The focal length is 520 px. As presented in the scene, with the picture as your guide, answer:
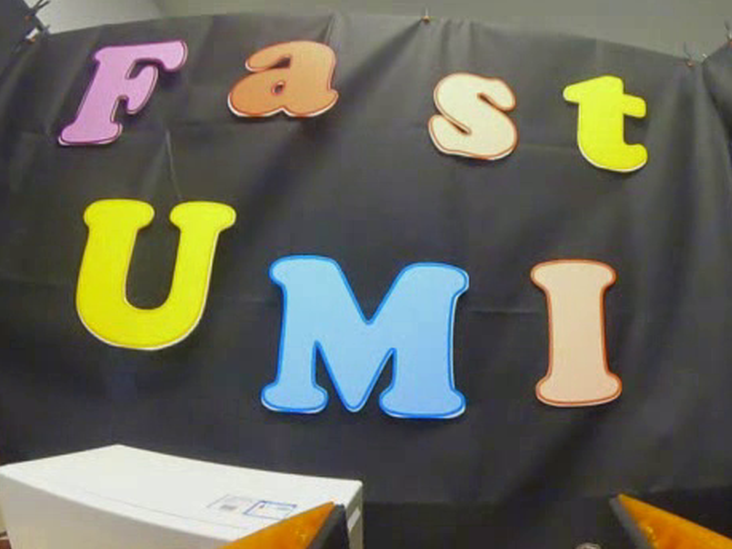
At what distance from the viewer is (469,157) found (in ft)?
3.076

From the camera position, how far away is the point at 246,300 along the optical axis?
90.6 cm

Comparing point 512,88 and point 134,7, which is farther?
point 134,7

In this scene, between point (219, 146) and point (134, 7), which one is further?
point (134, 7)

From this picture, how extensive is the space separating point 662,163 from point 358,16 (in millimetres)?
831

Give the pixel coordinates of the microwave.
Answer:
(150,516)

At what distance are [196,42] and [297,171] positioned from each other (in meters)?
0.581

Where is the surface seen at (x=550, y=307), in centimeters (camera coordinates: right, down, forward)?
(31.1, 6.2, 82.0)

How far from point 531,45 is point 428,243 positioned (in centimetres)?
62.3

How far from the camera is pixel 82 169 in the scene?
1.035 meters

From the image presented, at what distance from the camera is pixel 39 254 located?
38.15 inches

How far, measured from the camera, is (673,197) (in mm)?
831

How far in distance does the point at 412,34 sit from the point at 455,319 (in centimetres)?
77.5

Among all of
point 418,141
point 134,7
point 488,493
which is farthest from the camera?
point 134,7

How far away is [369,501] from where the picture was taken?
2.534 ft

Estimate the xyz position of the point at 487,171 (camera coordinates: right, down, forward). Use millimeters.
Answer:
(223, -222, 925)

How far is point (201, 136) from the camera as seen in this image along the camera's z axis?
1031mm

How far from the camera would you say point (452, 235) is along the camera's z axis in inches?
35.00
